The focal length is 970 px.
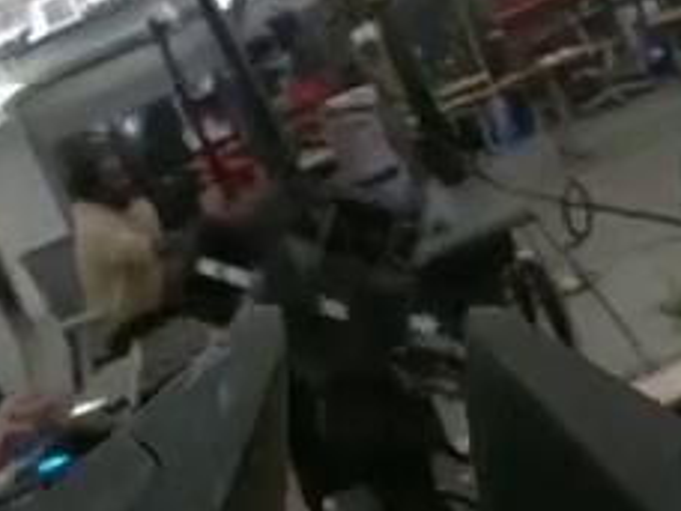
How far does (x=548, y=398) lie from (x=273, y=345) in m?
0.027

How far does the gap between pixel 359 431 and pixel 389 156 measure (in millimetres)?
915

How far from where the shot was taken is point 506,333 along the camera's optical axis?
0.099 m

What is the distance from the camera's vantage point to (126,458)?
72mm

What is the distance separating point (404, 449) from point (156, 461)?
2.332 feet

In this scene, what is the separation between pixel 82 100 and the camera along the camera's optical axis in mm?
4611

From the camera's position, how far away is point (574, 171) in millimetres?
4590

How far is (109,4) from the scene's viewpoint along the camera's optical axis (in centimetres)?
459.8

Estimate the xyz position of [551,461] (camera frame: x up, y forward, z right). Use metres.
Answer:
(-0.017, 0.082, 0.017)

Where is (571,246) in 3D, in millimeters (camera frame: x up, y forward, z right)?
(49, 4309, 1002)

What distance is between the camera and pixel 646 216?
4348 millimetres

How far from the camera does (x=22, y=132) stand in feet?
15.126

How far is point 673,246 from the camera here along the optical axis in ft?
12.941

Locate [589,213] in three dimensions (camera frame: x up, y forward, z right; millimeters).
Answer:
(199, 4447, 1118)

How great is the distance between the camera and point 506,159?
15.181 feet

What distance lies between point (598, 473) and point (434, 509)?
727 millimetres
